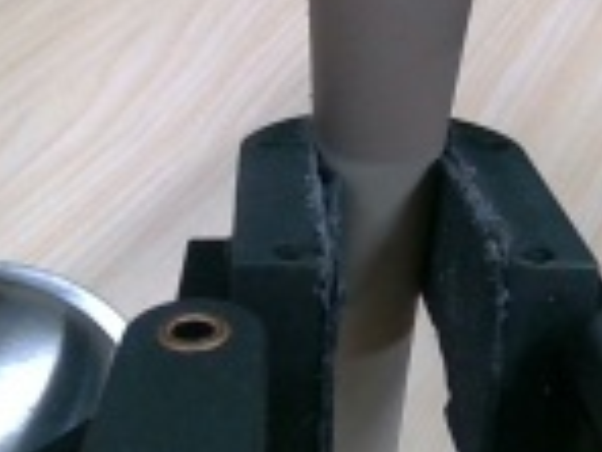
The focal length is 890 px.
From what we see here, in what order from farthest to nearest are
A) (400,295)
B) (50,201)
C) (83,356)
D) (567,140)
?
(567,140)
(50,201)
(83,356)
(400,295)

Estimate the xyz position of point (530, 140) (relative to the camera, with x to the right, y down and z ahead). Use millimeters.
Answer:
(110, -42, 423)

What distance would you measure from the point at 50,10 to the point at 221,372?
423 mm

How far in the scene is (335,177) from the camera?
0.086 meters

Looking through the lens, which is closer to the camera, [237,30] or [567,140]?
[567,140]

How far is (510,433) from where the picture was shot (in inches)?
3.13

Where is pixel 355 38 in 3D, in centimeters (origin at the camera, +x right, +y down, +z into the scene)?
(0.5, -1.6, 7.3)

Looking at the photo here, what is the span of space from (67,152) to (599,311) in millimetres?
341

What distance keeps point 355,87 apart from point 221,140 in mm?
329

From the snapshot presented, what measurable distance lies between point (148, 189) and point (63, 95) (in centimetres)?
7.3

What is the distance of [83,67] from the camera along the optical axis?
1.394 ft

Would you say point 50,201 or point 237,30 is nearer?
point 50,201

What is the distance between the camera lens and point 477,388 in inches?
3.21

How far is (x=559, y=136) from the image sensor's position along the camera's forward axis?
1.398ft

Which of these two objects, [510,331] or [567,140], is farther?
[567,140]

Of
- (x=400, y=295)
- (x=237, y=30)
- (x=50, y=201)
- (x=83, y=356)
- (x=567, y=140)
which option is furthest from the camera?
(x=237, y=30)

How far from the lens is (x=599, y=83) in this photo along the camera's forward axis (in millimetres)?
456

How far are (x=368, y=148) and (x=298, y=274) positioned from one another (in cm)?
1.6

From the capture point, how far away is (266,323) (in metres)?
0.075

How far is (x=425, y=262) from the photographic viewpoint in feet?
0.310

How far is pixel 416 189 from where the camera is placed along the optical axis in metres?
0.086

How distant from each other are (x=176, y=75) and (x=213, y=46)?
1.14 inches

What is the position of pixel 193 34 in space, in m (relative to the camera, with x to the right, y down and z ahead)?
(-0.056, -0.099, 0.449)
